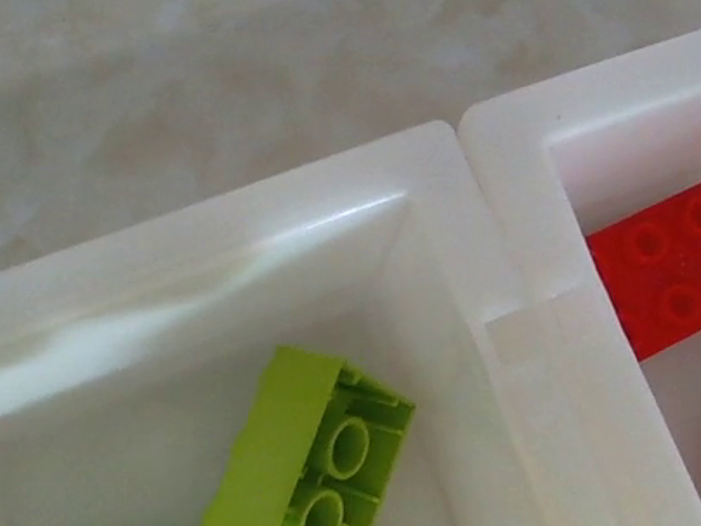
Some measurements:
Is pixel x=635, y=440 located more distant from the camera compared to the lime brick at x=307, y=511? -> No.
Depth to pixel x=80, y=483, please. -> 15.9cm.
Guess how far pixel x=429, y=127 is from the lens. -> 10.5cm.
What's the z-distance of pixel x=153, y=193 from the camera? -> 18.2cm.
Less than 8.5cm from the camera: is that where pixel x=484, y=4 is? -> No.
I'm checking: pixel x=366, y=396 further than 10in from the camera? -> No.
